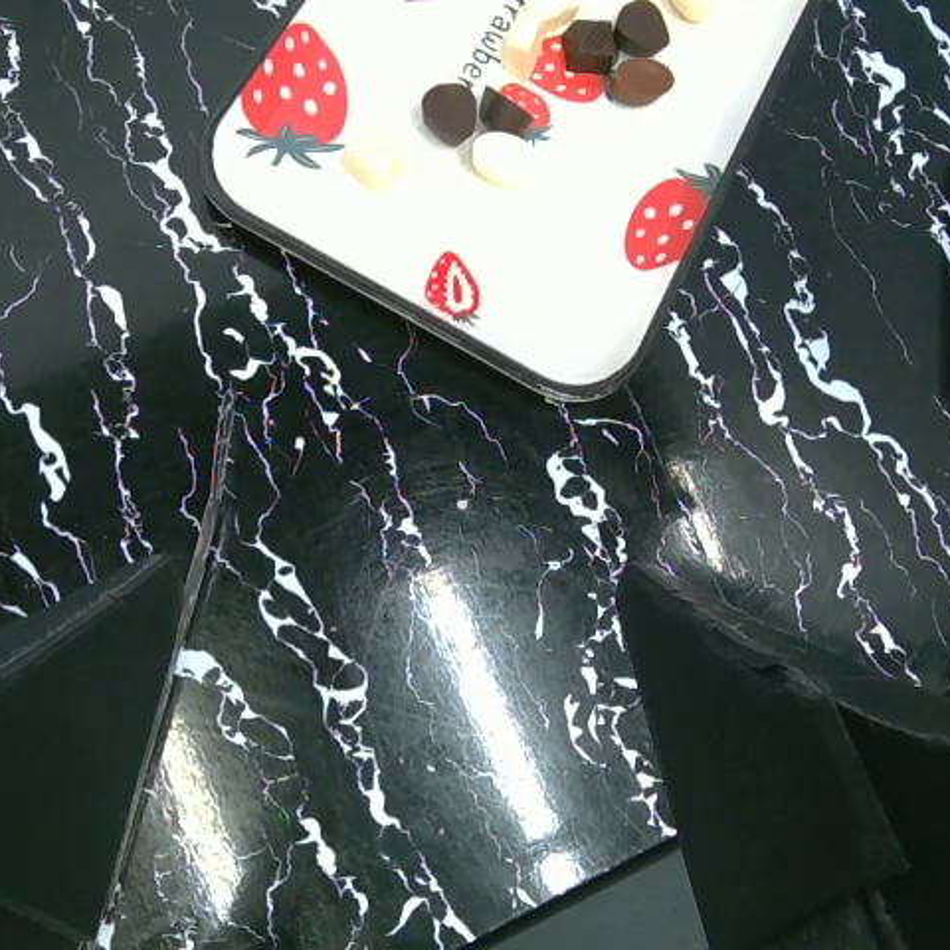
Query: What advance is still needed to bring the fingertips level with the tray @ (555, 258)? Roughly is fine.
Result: 30 centimeters
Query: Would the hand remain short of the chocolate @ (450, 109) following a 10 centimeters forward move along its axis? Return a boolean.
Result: true
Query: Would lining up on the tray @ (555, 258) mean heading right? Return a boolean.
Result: true
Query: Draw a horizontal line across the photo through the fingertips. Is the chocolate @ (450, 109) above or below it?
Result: above
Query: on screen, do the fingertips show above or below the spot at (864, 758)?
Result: above
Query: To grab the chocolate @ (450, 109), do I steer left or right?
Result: right
